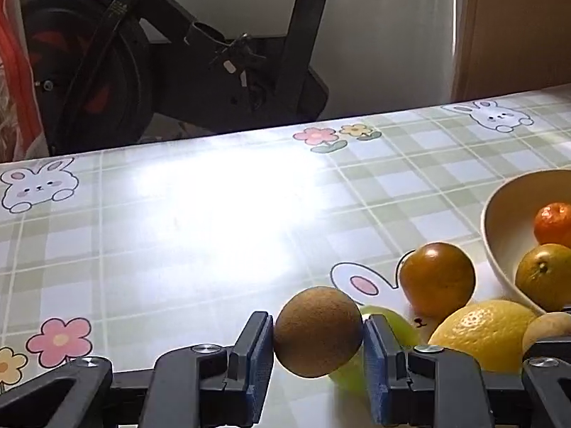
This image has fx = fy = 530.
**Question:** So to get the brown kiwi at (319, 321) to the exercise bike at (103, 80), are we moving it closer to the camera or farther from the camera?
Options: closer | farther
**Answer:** farther

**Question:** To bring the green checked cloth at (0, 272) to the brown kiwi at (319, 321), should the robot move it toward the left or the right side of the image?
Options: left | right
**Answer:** right

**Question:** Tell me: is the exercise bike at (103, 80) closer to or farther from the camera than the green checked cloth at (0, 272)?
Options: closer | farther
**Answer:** farther

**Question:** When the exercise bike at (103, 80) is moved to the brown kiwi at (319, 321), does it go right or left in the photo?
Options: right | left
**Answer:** right

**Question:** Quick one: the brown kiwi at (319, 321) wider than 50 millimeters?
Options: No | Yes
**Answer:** No

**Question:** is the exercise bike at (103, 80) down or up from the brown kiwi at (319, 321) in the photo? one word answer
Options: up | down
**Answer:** up

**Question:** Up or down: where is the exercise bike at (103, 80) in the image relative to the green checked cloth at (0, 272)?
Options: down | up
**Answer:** up

